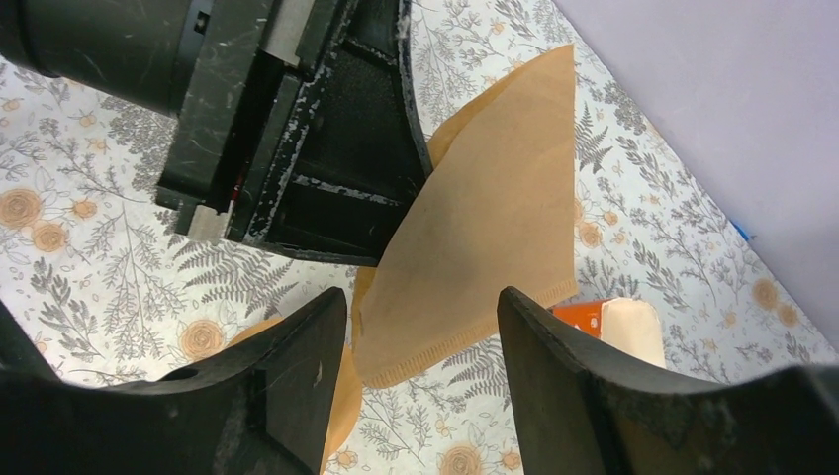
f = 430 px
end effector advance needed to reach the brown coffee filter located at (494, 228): 26 millimetres
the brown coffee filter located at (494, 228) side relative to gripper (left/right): Right
